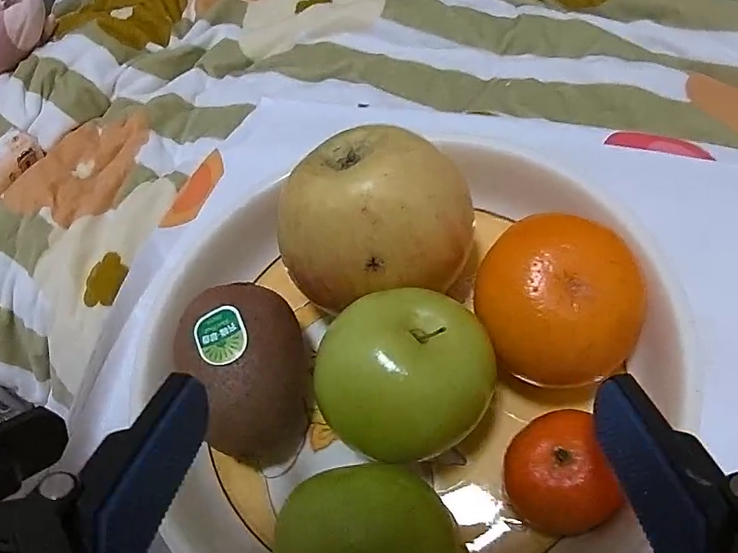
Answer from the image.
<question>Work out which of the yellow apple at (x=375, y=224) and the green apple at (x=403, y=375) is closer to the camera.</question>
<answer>green apple</answer>
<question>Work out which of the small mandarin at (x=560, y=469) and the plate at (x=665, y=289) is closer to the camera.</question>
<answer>small mandarin</answer>
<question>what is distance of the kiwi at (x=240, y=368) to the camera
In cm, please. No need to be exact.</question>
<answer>15</answer>
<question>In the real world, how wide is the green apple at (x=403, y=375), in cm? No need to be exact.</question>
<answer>5</answer>
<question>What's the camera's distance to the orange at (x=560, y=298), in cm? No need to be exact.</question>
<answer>14</answer>
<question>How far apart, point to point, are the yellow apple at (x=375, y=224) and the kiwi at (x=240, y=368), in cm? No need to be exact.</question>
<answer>6</answer>
